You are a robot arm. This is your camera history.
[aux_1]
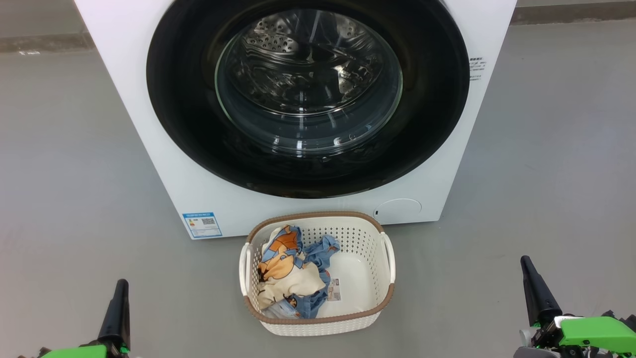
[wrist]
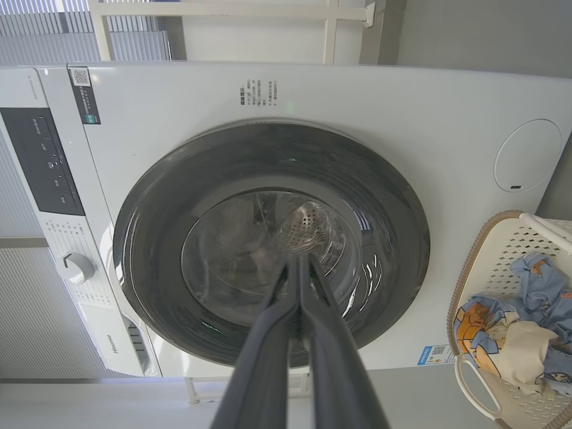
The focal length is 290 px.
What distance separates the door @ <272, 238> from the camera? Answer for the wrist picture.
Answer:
~19.4 inches
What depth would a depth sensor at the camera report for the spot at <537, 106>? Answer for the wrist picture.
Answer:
~14.2 inches
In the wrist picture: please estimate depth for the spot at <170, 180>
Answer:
~13.3 inches
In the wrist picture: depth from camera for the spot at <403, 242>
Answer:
~15.8 inches
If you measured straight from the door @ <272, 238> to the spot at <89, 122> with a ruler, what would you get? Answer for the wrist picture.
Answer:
~11.7 inches
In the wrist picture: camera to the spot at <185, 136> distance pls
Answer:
~14.3 inches
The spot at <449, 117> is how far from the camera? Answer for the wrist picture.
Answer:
~14.2 inches
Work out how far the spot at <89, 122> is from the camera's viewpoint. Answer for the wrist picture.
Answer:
~13.8 inches
